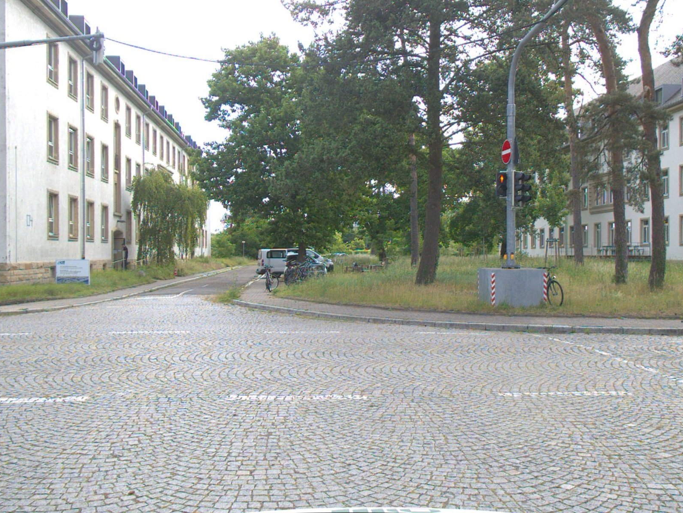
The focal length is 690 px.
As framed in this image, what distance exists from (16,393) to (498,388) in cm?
539

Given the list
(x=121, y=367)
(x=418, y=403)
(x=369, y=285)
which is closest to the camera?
(x=418, y=403)

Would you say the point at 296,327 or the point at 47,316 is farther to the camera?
the point at 47,316

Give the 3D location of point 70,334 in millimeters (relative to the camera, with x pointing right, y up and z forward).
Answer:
(-5168, -1421, 13221)

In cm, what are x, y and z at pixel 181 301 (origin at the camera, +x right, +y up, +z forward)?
(-538, -142, 2319)

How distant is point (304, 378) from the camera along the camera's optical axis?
846cm

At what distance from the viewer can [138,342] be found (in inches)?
470

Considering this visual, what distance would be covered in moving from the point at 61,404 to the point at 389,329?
820 cm

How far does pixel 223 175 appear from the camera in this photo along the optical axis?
36.9 m

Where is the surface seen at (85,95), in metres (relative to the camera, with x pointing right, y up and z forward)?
(-14.03, 8.40, 37.91)

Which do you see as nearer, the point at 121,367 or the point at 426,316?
the point at 121,367

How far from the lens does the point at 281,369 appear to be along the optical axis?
9.15 m

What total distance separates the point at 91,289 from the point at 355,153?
1275 centimetres

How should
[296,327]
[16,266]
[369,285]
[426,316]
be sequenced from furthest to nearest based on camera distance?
[16,266], [369,285], [426,316], [296,327]

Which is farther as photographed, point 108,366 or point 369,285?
point 369,285

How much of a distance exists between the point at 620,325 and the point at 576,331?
3.06 ft

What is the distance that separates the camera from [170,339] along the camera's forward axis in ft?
40.4

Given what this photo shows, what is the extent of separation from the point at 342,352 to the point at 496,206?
1381 cm

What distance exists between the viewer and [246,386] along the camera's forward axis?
8045 millimetres

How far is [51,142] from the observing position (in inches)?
1322

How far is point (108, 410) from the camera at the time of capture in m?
6.90

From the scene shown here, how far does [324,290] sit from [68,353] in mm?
12066

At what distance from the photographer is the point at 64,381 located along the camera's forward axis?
8.33 m
